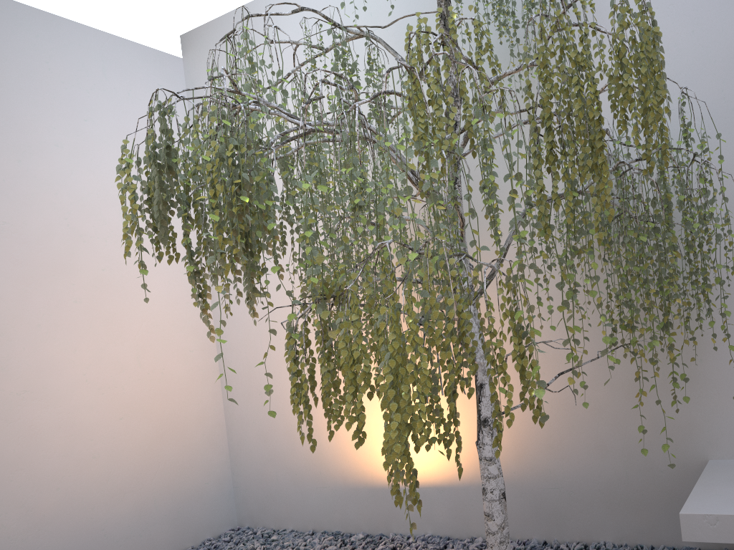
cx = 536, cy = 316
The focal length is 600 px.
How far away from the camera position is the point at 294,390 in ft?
6.11

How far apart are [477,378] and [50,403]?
7.88 feet

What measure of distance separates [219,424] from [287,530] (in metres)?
0.86

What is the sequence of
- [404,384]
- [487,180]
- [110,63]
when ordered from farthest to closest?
[110,63] > [487,180] > [404,384]

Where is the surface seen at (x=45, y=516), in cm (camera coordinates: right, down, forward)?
(-253, 105, 313)

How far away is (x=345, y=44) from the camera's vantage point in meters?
2.58

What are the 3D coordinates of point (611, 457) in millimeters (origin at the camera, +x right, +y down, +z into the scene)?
(384, 698, 2971)

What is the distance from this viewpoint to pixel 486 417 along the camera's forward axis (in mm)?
2621

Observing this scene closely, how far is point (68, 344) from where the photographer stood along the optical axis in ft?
10.9

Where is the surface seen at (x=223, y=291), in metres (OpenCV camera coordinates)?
(-0.93, -0.07, 1.79)

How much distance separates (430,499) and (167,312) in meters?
2.10

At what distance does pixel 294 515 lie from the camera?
12.8 feet

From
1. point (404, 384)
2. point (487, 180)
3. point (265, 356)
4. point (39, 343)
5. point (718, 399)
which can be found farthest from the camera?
point (39, 343)

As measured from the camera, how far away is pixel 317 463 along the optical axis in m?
3.79

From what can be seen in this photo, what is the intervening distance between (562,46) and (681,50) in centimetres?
118

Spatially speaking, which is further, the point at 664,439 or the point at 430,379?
the point at 664,439

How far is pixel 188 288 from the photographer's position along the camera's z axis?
3972 mm

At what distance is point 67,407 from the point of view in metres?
3.27

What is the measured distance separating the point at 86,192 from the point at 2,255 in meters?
0.58

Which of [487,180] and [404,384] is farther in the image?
[487,180]

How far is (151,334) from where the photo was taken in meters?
3.73

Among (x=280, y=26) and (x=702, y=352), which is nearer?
(x=702, y=352)

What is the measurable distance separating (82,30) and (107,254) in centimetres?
133
